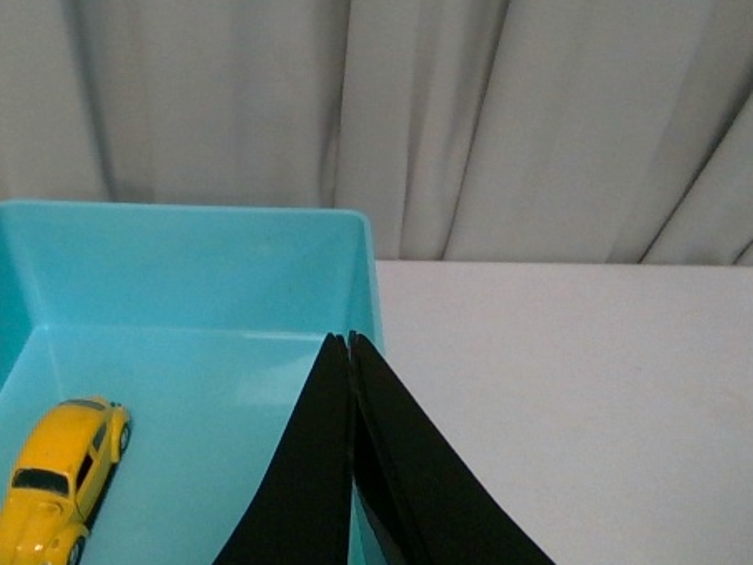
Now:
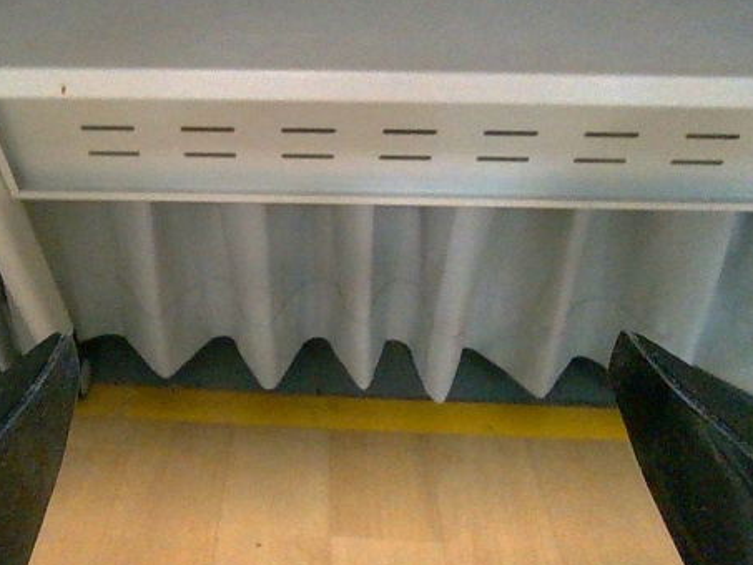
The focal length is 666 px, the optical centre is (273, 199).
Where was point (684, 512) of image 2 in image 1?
on the gripper
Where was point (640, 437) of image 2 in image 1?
on the gripper
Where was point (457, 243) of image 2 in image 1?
hidden
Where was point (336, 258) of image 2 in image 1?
hidden
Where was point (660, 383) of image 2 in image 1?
on the gripper
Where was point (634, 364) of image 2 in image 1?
on the gripper
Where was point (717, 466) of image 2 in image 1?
on the gripper
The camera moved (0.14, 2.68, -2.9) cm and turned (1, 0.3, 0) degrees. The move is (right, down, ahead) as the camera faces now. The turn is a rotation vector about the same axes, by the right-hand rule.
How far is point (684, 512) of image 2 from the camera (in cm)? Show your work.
In image 1: it moves with the camera, so can't triangulate
Depth: about 8.3 cm
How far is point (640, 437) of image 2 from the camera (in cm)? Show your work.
In image 1: it moves with the camera, so can't triangulate
Depth: about 9.1 cm
